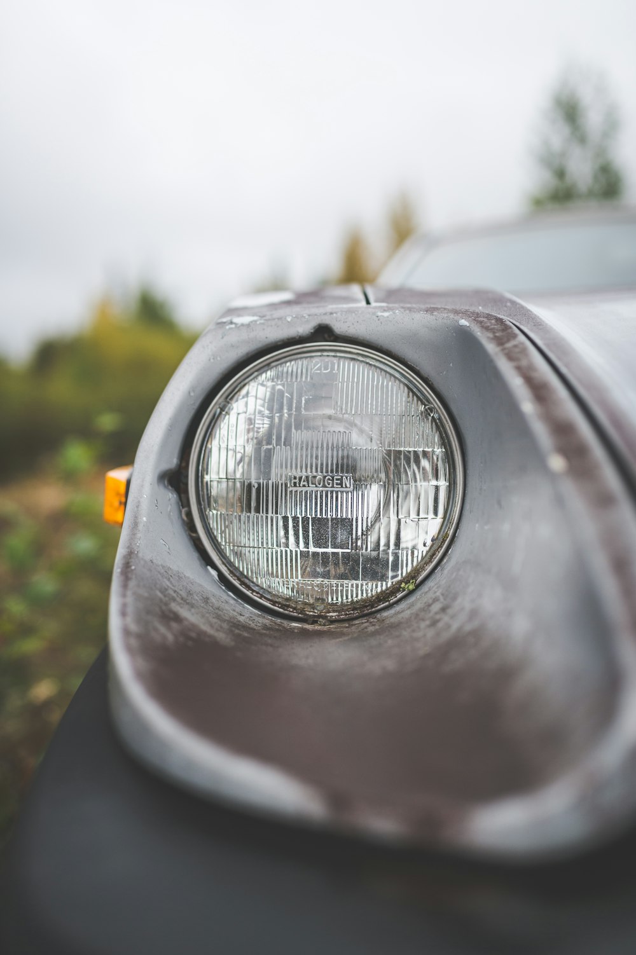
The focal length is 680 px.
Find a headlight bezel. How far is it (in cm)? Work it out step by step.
Pixel: (218, 410)
Endpoints: (197, 538), (453, 419)
Apparent size = √((453 − 197)² + (538 − 419)²) = 282 px
Physical size ≈ 18.1 cm
Depth = focal length × physical size ÷ apparent size = 680 × 18.1 ÷ 282 = 43.6 cm
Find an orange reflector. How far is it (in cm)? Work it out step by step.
Pixel: (116, 494)
Endpoints: (112, 523), (120, 468)
Apparent size = √((120 − 112)² + (523 − 468)²) = 56 px
Physical size ≈ 4.4 cm
Depth = focal length × physical size ÷ apparent size = 680 × 4.4 ÷ 56 = 53.4 cm
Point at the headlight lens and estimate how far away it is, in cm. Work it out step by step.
Pixel: (325, 480)
Endpoints: (190, 498), (459, 463)
Apparent size = √((459 − 190)² + (498 − 463)²) = 271 px
Physical size ≈ 17.5 cm
Depth = focal length × physical size ÷ apparent size = 680 × 17.5 ÷ 271 = 43.9 cm
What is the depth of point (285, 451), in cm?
44.0
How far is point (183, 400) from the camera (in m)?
0.44
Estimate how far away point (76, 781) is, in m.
0.35
